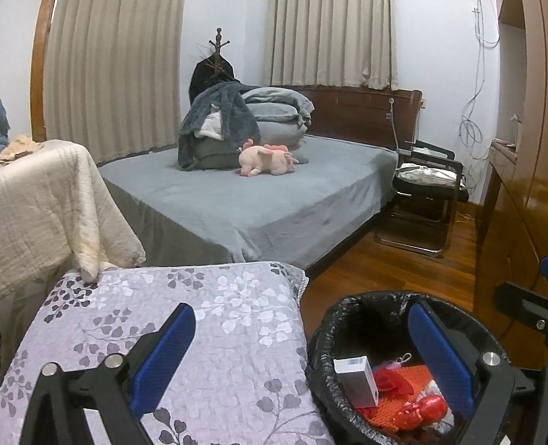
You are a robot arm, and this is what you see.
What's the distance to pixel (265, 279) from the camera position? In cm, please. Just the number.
53.5
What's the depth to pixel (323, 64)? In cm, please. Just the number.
234.2
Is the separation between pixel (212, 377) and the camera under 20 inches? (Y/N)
Y.
